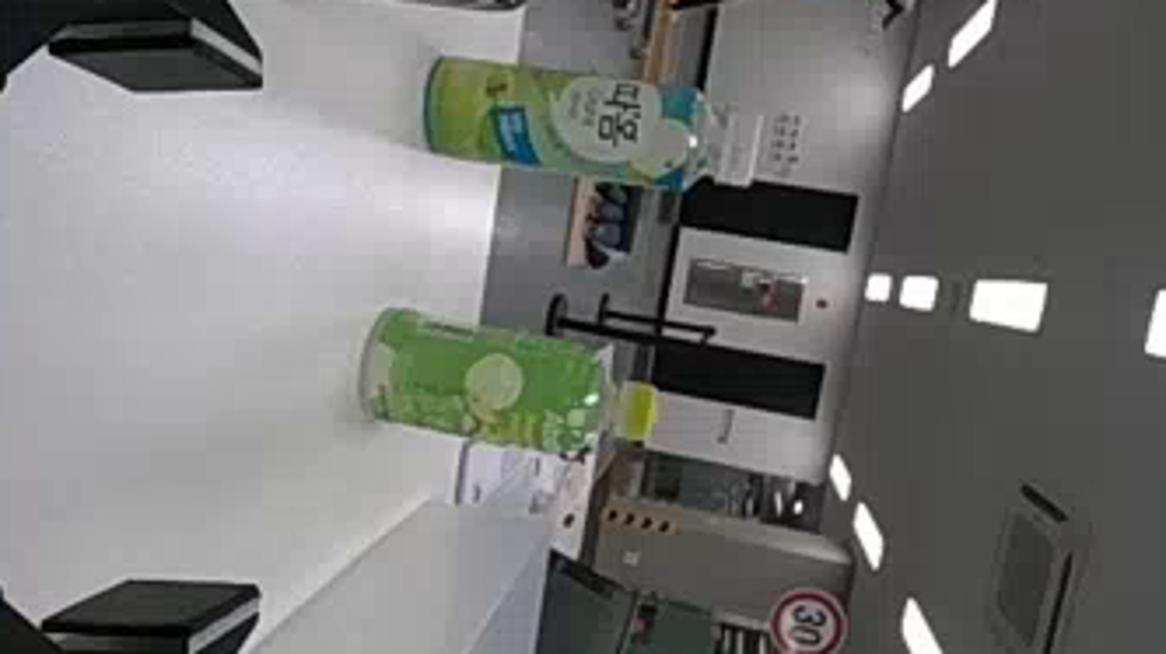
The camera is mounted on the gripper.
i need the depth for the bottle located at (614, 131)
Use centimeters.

Looking through the camera, the bottle located at (614, 131) is about 39.1 cm away.

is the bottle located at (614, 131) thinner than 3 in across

yes

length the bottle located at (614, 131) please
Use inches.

At full length, the bottle located at (614, 131) measures close to 7.1 in.

